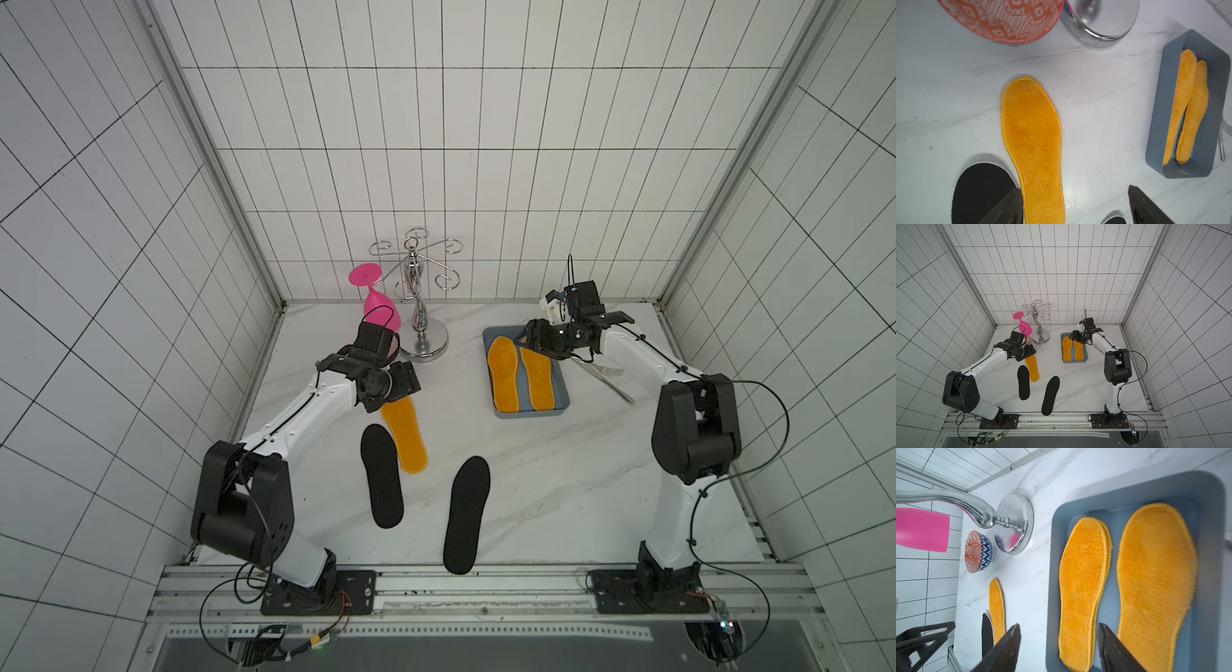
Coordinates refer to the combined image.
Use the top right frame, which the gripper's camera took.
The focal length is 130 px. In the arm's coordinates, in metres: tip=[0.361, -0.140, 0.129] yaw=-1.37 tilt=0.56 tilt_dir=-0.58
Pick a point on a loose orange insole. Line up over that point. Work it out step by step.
Loose orange insole: pixel (1032, 142)
Where the gripper would land: (1040, 148)
Offset right in the image ≈ -0.012 m
Offset up in the image ≈ 0.010 m
Image right, in the arm's axes = (cos(yaw), sin(yaw)) = (cos(-1.37), sin(-1.37)) = (0.199, -0.980)
Image up, in the arm's axes = (-sin(yaw), cos(yaw)) = (0.980, 0.199)
Move = offset right * image right + offset up * image up = -0.012 * (0.199, -0.980) + 0.010 * (0.980, 0.199) = (0.007, 0.014) m
Target = tip + move = (0.361, -0.140) + (0.007, 0.014) = (0.368, -0.126) m
Distance to move = sqrt(0.007^2 + 0.014^2) = 0.016 m
Lined up to begin with (within 0.02 m)? 0.016 < 0.02, so yes
